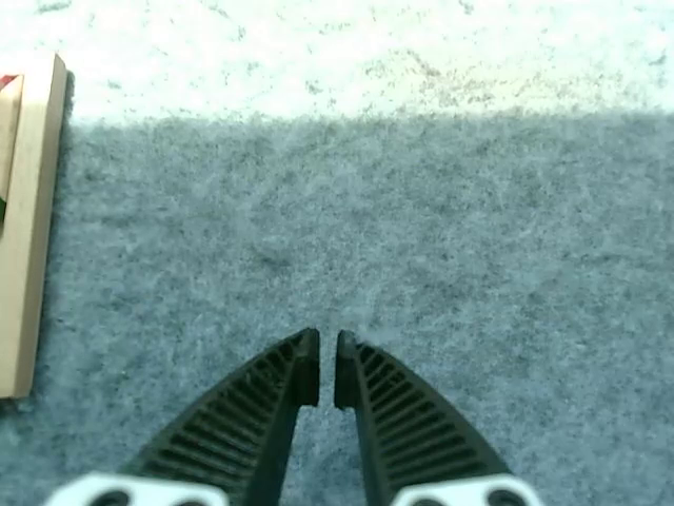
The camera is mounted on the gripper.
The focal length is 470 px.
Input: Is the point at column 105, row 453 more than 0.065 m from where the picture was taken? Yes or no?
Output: Yes.
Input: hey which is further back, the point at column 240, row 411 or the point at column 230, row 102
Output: The point at column 230, row 102.
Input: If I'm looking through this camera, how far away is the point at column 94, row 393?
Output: 0.146 m.
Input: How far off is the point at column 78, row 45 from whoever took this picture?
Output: 0.182 m.
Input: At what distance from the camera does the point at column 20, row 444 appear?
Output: 0.141 m.
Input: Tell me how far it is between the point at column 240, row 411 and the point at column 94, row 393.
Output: 0.076 m.
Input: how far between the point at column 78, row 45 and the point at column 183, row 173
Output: 0.071 m.
